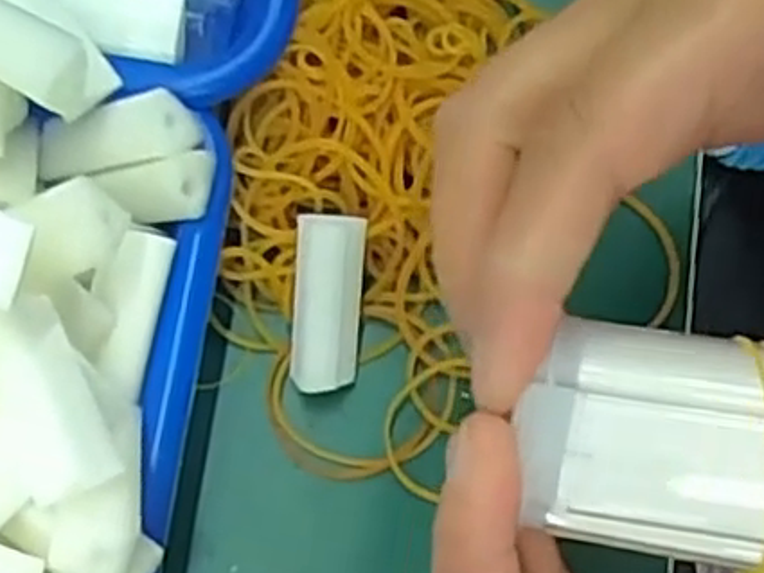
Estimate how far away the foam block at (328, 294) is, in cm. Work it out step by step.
Opposite edges: (332, 214), (321, 396)
Real size ≈ 4.9 cm
Size in the image = √((332 - 321)² + (396 - 214)²) = 182 px
Focal length ≈ 1070 px
Depth = focal length · real size / size in the image = 1070 · 4.9 / 182 = 28.8 cm
